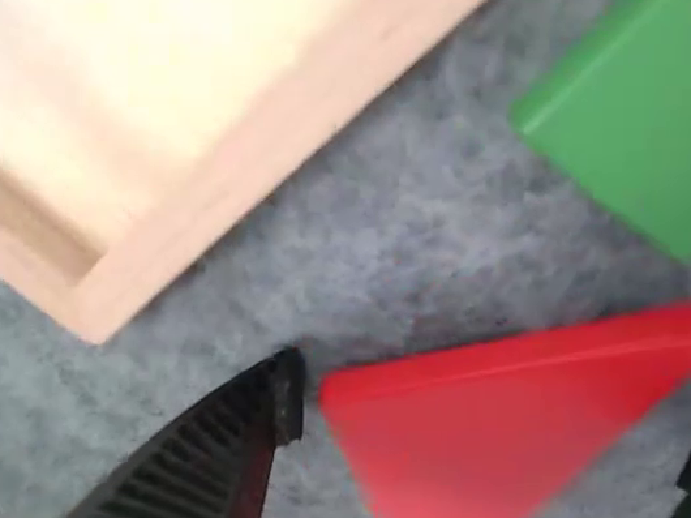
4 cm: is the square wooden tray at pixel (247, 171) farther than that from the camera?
Yep
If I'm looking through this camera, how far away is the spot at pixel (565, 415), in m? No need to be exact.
0.11 m
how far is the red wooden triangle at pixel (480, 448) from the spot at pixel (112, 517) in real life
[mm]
69 mm
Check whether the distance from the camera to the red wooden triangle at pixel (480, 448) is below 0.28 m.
Yep
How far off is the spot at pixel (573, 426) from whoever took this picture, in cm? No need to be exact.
11 cm
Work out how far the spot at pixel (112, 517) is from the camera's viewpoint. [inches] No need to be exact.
3 in
